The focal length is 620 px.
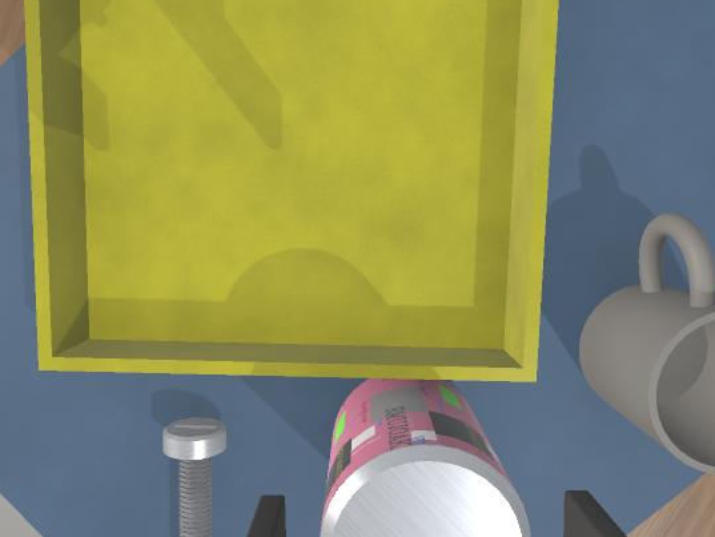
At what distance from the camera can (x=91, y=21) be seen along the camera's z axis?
299mm

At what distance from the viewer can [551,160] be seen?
307 millimetres

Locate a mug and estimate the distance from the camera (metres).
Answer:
(703, 375), 0.310 metres

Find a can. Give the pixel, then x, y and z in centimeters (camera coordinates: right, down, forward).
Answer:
(418, 501), at (2.1, 7.9, 21.0)

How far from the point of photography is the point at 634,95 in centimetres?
30.4

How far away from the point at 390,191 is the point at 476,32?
8.5 cm

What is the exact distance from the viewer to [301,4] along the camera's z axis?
0.298 meters

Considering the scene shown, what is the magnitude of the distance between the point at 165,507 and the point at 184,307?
4.25 inches

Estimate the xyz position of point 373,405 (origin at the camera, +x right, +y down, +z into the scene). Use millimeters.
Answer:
(7, 59, 268)

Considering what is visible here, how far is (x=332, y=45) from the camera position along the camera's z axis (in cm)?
30.0

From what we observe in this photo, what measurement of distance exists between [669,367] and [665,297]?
57mm

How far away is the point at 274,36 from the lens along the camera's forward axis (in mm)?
299

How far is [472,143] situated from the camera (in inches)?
11.95

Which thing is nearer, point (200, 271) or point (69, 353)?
point (69, 353)

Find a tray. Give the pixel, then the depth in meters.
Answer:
(290, 167), 0.305 meters

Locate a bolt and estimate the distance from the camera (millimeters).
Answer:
[195, 489], 303 millimeters

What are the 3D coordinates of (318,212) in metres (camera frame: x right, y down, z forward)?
(-0.019, -0.027, 0.307)

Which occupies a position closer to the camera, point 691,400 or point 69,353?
point 69,353

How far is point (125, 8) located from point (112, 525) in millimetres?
261

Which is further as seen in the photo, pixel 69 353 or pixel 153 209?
pixel 153 209

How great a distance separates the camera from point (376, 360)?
28.3cm
